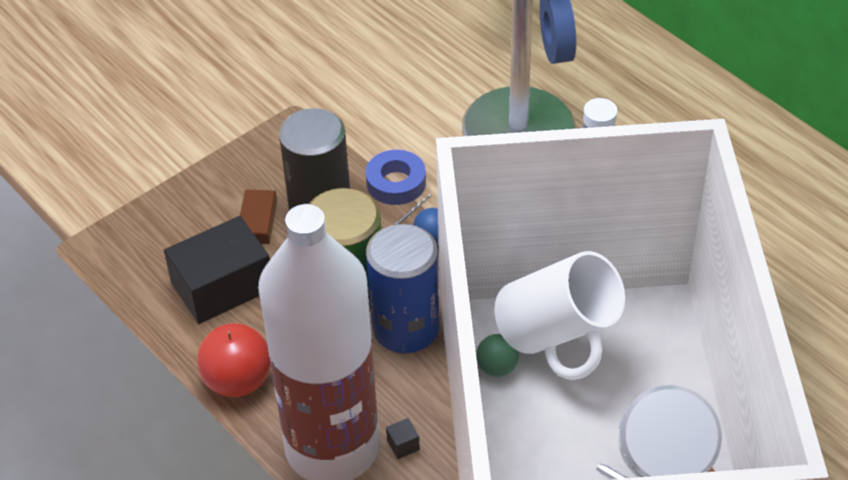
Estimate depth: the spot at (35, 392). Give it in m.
approx. 2.56 metres

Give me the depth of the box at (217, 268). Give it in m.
approx. 1.50 metres

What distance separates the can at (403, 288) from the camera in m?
approx. 1.42 metres

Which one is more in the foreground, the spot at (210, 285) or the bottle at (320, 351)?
the bottle at (320, 351)

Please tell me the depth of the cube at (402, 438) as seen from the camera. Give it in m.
approx. 1.40 metres

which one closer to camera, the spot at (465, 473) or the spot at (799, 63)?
the spot at (465, 473)

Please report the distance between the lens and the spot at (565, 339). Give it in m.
approx. 1.41 metres

